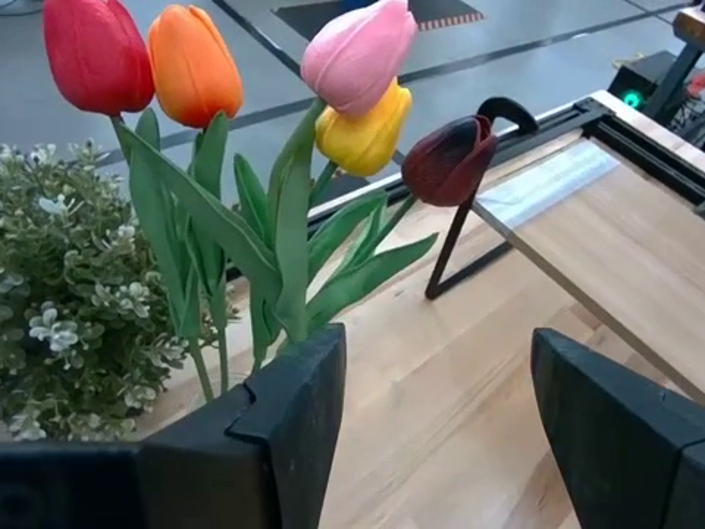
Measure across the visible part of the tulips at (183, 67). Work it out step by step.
Real size: about 3.0 cm
Opposite edges: (153, 78), (229, 51)
Size in the image = sqrt((229 - 153)^2 + (78 - 51)^2) = 81 px
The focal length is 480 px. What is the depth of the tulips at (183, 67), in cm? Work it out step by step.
Depth = focal length * real size / size in the image = 480 * 3.0 / 81 = 17.8 cm
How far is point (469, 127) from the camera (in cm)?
19.4
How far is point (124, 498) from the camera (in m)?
0.035
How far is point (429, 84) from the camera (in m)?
2.549
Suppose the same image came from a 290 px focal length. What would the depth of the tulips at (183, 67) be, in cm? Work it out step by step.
Depth = focal length * real size / size in the image = 290 * 3.0 / 81 = 10.7 cm
